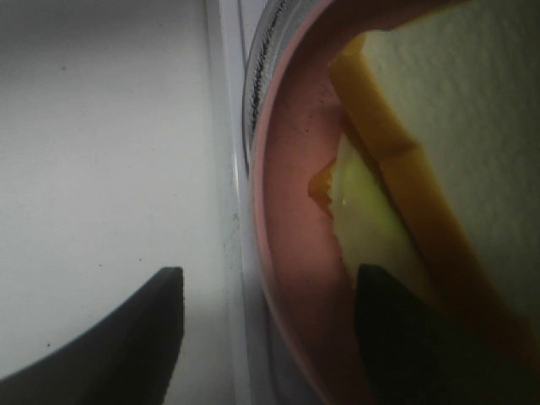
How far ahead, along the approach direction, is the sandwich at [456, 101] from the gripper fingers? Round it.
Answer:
4cm.
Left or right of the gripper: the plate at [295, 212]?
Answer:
Right.
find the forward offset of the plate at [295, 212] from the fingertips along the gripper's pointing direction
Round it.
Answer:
4cm.
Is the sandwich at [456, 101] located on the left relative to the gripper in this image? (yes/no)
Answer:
No.
